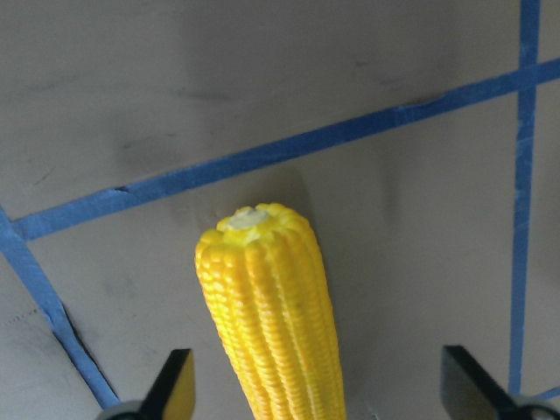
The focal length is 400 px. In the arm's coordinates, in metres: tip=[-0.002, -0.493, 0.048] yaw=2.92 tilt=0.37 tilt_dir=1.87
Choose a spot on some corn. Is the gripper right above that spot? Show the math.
Corn: pixel (259, 262)
Where the gripper would land: (310, 348)
Gap right in the image ≈ -0.019 m
Gap up in the image ≈ 0.041 m
Image right, in the arm's axes = (cos(yaw), sin(yaw)) = (cos(2.92), sin(2.92)) = (-0.976, 0.220)
Image up, in the arm's axes = (-sin(yaw), cos(yaw)) = (-0.220, -0.976)
Move = gap right × image right + gap up × image up = -0.019 × (-0.976, 0.220) + 0.041 × (-0.220, -0.976) = (0.010, -0.044) m
New position = tip + move = (-0.002, -0.493) + (0.010, -0.044) = (0.008, -0.537) m
Length of the move = √(0.010² + (-0.044)²) = 0.045 m
Lined up (within 0.02 m)? 0.045 ≥ 0.02, so no
